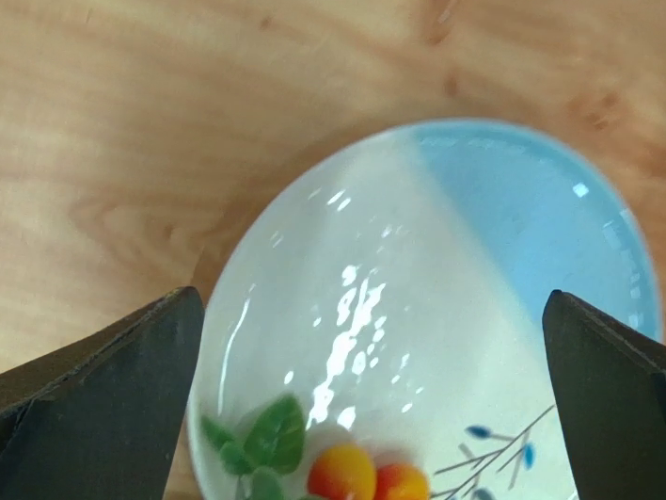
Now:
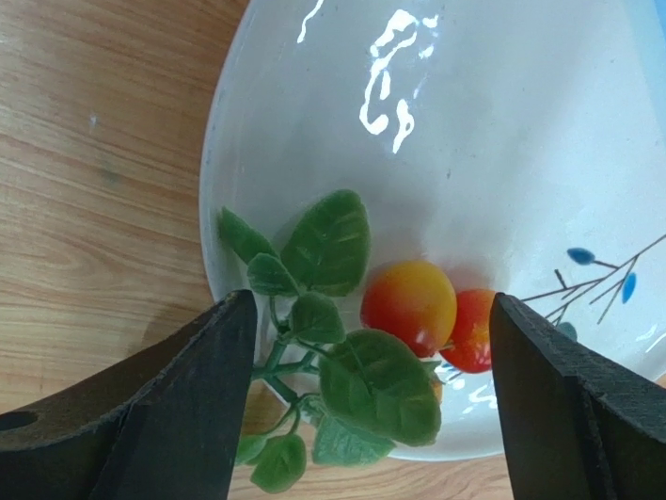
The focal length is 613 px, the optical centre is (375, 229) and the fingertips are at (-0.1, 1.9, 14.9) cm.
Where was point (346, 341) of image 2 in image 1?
out of view
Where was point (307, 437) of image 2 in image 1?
out of view
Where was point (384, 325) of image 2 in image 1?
[321, 492]
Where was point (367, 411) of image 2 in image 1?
out of view
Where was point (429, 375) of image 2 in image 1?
out of view
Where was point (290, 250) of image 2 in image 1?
[251, 441]
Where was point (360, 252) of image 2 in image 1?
[300, 440]
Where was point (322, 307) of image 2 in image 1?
[275, 481]
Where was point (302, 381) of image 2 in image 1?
out of view
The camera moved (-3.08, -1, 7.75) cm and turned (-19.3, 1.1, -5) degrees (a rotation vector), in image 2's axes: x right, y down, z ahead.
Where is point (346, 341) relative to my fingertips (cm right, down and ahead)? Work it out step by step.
In image 1: out of view, so can't triangulate
Estimated depth ~ 15.5 cm
Right of the camera = (x - centre x) * depth / focal length = (346 - 375) * 15.5 / 613 = -0.7 cm
Down from the camera = (y - centre y) * depth / focal length = (341 - 229) * 15.5 / 613 = 2.8 cm
Offset = (right, down, depth) - fingertips = (-0.7, 2.8, 15.5) - (-0.1, 1.9, 14.9) = (-0.6, 0.9, 0.6) cm
Is that point where the fingertips would close? maybe
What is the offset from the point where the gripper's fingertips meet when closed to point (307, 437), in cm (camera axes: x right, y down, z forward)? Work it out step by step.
In image 1: out of view, so can't triangulate
Estimated depth ~ 18.6 cm
Right of the camera = (x - centre x) * depth / focal length = (307 - 375) * 18.6 / 613 = -2.1 cm
Down from the camera = (y - centre y) * depth / focal length = (437 - 229) * 18.6 / 613 = 6.3 cm
Offset = (right, down, depth) - fingertips = (-2.1, 6.3, 18.6) - (-0.1, 1.9, 14.9) = (-2.0, 4.4, 3.7) cm
Is that point where the fingertips would close? no
